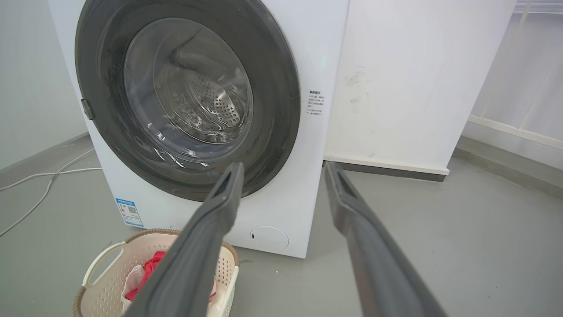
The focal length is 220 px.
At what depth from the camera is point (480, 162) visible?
4.157 ft

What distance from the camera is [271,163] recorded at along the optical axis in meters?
0.459

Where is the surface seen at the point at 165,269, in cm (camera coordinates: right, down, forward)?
(-3.3, 3.3, 6.2)

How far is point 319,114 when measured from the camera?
0.433 m

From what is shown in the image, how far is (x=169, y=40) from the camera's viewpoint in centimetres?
45.2

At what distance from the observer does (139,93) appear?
519 mm

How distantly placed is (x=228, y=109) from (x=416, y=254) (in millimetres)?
762

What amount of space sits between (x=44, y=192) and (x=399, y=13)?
1637 mm

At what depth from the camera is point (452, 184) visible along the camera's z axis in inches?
42.51

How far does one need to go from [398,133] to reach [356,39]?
46.5cm

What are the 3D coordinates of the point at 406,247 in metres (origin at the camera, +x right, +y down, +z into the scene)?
(0.436, 0.313, 0.732)

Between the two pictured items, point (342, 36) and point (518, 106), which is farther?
point (518, 106)

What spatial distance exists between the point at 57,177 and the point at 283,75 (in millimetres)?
1247

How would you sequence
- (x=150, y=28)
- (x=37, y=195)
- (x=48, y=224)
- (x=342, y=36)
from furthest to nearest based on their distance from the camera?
1. (x=37, y=195)
2. (x=48, y=224)
3. (x=150, y=28)
4. (x=342, y=36)

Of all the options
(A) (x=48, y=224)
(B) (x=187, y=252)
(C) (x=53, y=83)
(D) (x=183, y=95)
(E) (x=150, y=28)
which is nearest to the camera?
(B) (x=187, y=252)

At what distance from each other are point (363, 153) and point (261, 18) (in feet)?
2.955

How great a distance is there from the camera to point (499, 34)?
2.562 feet

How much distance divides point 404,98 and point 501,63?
0.791 m

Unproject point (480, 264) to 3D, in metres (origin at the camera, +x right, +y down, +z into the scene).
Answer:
(0.667, 0.359, 0.684)

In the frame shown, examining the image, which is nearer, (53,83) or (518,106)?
(53,83)

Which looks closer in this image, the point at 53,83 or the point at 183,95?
the point at 183,95

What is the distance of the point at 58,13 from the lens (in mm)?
426

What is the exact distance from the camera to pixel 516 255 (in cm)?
71.2
